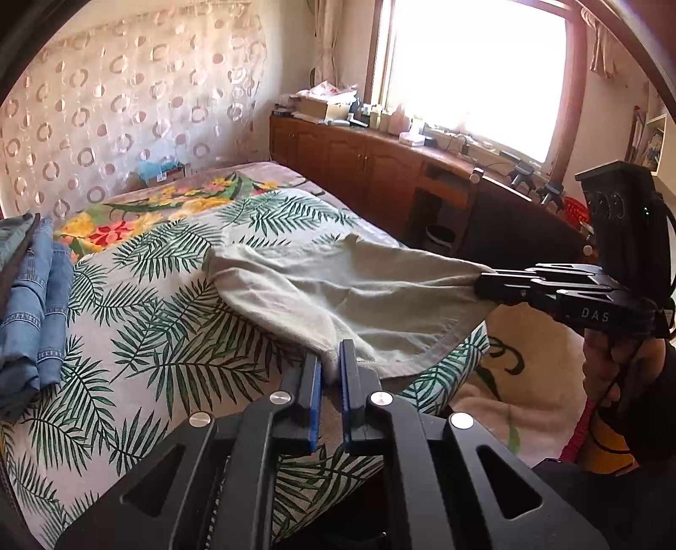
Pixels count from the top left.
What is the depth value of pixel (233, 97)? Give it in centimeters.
154.6 centimeters
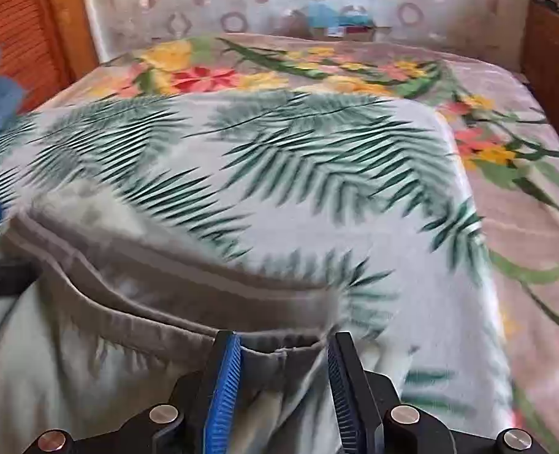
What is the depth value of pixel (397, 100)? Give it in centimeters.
32.1 centimeters
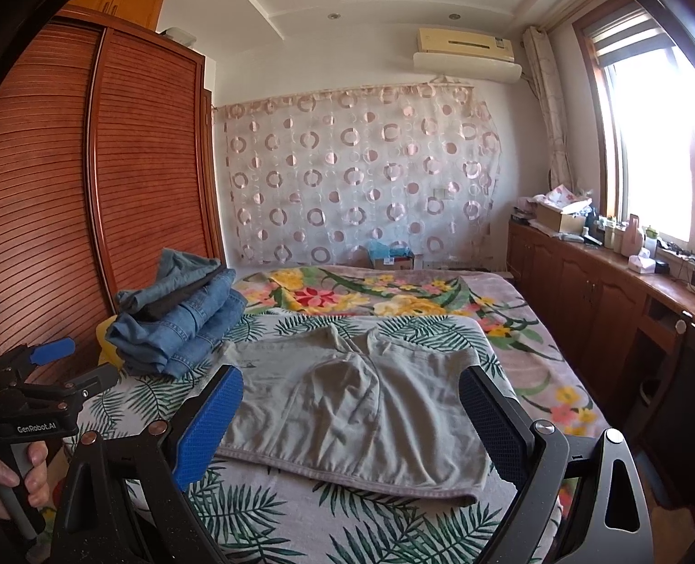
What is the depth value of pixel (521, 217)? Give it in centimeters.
185.8 centimeters
